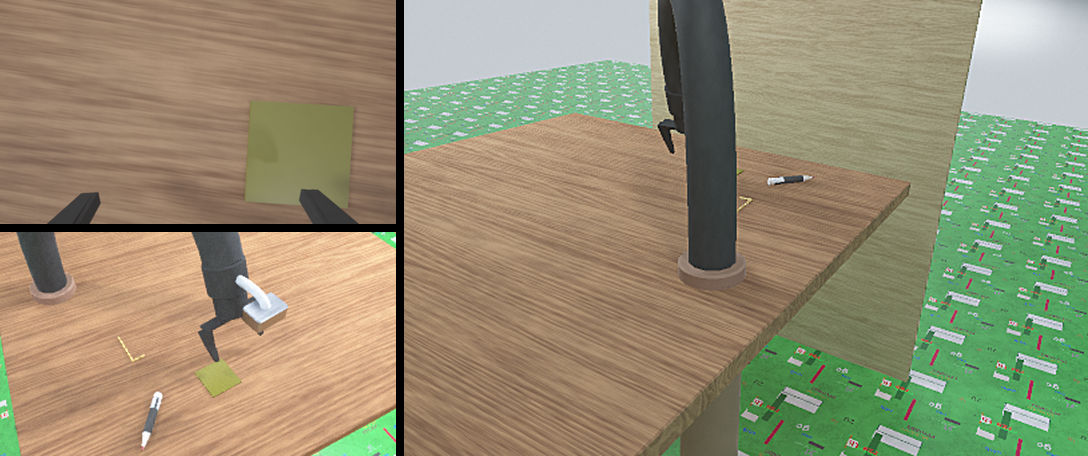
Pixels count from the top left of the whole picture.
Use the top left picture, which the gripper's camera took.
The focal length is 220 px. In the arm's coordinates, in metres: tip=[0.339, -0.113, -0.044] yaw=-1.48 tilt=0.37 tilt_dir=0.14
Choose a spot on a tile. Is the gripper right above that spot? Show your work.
Tile: pixel (298, 152)
Going straight down, the gripper lands at: (200, 177)
Offset right in the image ≈ 0.056 m
Offset up in the image ≈ 0.016 m
Image right, in the arm's axes = (cos(yaw), sin(yaw)) = (cos(-1.48), sin(-1.48)) = (0.091, -0.996)
Image up, in the arm's axes = (-sin(yaw), cos(yaw)) = (0.996, 0.091)
Move = offset right · image right + offset up · image up = 0.056 · (0.091, -0.996) + 0.016 · (0.996, 0.091) = (0.021, -0.054) m
Target = tip + move = (0.339, -0.113) + (0.021, -0.054) = (0.360, -0.167) m
Length of the move = √(0.021² + (-0.054)²) = 0.058 m
Lined up (within 0.02 m)? 0.058 ≥ 0.02, so no
